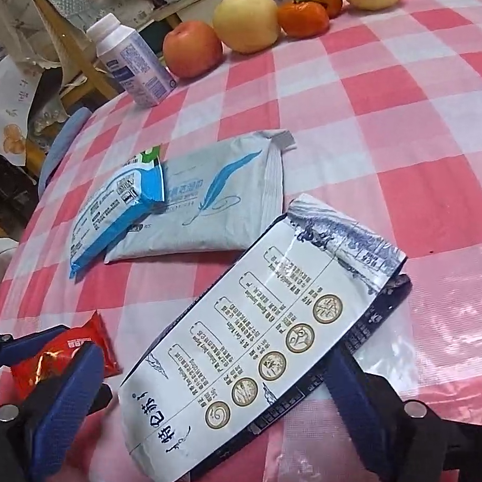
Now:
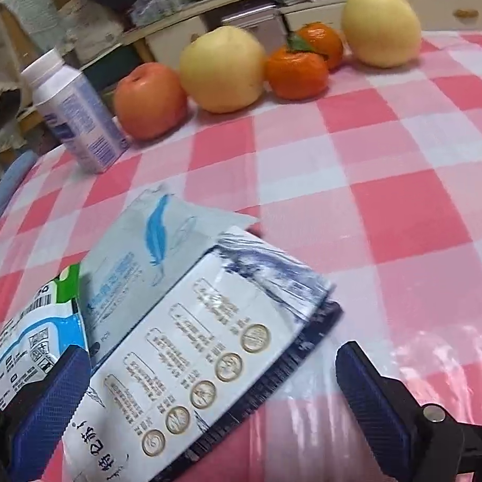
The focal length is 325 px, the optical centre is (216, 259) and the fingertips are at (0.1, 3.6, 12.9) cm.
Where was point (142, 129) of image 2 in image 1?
[187, 69]
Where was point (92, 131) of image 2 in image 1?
[147, 72]
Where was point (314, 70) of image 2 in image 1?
[316, 14]
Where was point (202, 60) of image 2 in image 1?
[230, 12]
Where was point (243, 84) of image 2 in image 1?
[263, 29]
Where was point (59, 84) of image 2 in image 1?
[119, 37]
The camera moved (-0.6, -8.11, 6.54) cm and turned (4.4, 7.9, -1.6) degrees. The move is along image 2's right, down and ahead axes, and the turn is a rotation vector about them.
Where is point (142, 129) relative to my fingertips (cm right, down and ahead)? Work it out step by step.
Same point in image 1: (187, 69)
Lens distortion: too large to triangulate
Depth by eye ≈ 28.7 cm
Right of the camera ≈ -7.1 cm
Down from the camera ≈ -12.4 cm
Offset = (right, down, depth) - fingertips = (-7.1, -12.4, 28.7) - (0.1, 3.6, 12.9) = (-7.2, -16.0, 15.8) cm
Would the fingertips close on that exact spot? no
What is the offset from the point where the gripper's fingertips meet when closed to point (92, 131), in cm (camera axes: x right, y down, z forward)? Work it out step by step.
Same point in image 1: (147, 72)
Lens distortion: too large to triangulate
Depth by eye ≈ 28.1 cm
Right of the camera ≈ -12.0 cm
Down from the camera ≈ -12.4 cm
Offset = (right, down, depth) - fingertips = (-12.0, -12.4, 28.1) - (0.1, 3.6, 12.9) = (-12.1, -16.0, 15.2) cm
Would the fingertips close on that exact spot? no
